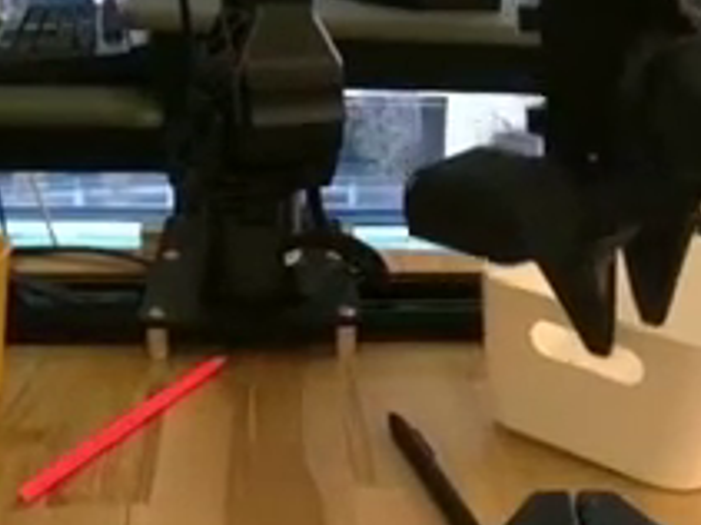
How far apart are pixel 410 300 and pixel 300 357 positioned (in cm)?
8.4

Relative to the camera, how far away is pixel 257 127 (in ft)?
1.950

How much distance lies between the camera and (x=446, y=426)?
0.541m

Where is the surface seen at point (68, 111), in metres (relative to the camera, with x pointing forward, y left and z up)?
(0.984, 0.241, 0.129)

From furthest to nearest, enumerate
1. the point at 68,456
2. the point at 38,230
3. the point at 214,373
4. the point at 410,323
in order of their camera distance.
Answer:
the point at 38,230
the point at 410,323
the point at 214,373
the point at 68,456

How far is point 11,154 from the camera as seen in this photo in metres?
0.981

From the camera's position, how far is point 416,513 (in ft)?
1.512

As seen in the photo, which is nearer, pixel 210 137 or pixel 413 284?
pixel 210 137

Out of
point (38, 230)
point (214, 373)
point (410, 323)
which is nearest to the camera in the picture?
point (214, 373)

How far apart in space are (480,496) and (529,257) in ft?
0.422

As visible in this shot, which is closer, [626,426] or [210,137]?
[626,426]

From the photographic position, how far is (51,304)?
63.9 centimetres

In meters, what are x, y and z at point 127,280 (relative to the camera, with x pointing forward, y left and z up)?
(0.682, 0.133, -0.013)

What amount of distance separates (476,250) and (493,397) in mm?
137

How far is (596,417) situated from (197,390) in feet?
0.695

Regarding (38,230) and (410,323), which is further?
(38,230)

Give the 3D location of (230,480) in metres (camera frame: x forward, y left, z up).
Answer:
(0.489, 0.052, -0.099)

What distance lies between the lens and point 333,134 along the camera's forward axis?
618 mm

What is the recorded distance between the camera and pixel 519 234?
40.0 cm

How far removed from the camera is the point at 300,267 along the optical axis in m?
0.662

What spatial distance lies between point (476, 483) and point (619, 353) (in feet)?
0.294

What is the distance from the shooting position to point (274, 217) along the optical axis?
0.636 meters

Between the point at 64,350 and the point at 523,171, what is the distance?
31.7 cm
